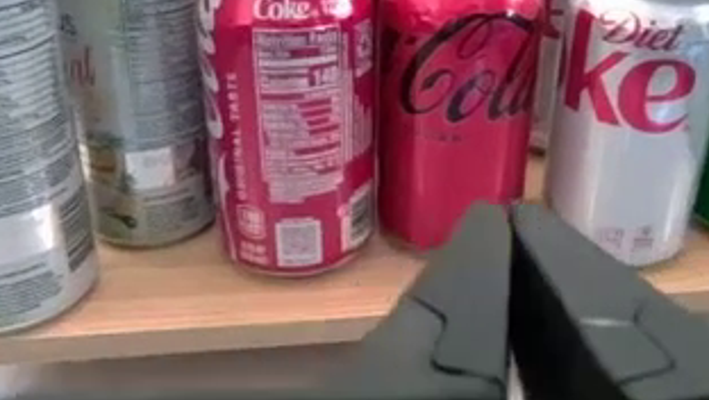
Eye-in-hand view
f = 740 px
Prompt: Let me know the depth of the point at 357,80. Give it in centimeters. Return JSON.
Response: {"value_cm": 26.7}

Prompt: Is the point at 364,132 farther from the camera than the point at 516,207? Return JSON.
Response: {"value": true}

Prompt: Say how far the point at 357,80 is from the point at 219,123. Give it in centimeters. Return JSON.
Response: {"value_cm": 5.4}

